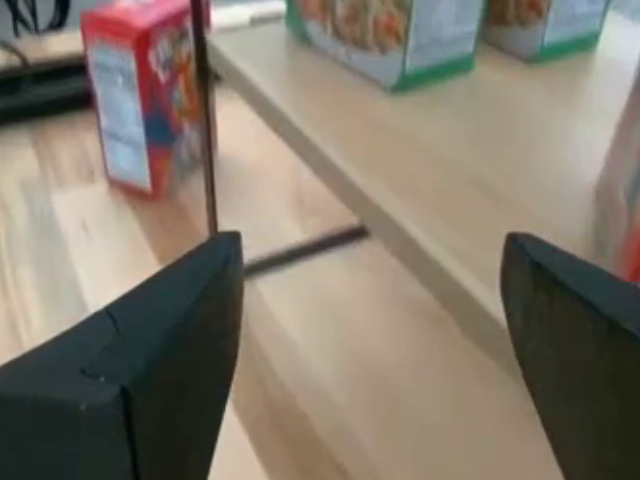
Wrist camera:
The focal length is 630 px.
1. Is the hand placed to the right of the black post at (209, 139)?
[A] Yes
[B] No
[A] Yes
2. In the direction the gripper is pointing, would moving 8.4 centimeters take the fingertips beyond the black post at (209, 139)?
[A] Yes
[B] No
[B] No
